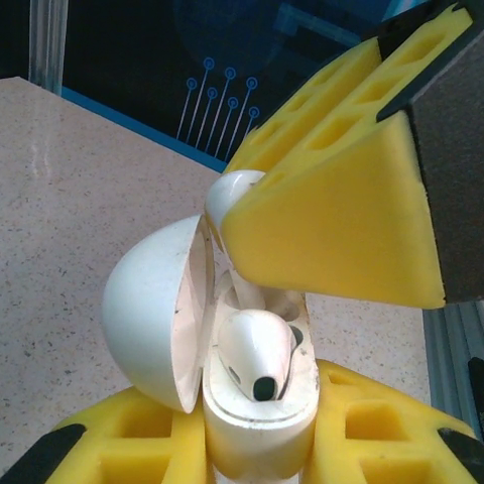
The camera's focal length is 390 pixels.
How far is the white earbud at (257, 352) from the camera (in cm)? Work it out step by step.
Real size ≈ 1.5 cm
Edge pixels: (257, 310), (257, 400)
Apparent size = 400 - 310 = 90 px
Depth = focal length * real size / apparent size = 390 * 1.5 / 90 = 6.5 cm
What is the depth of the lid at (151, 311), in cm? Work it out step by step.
Real size ≈ 1.7 cm
Edge pixels: (103, 308), (204, 315)
Apparent size = sqrt((204 - 103)^2 + (315 - 308)^2) = 101 px
Depth = focal length * real size / apparent size = 390 * 1.7 / 101 = 6.6 cm
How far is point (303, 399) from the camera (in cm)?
6.3
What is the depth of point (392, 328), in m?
0.443
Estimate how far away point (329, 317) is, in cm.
42.0
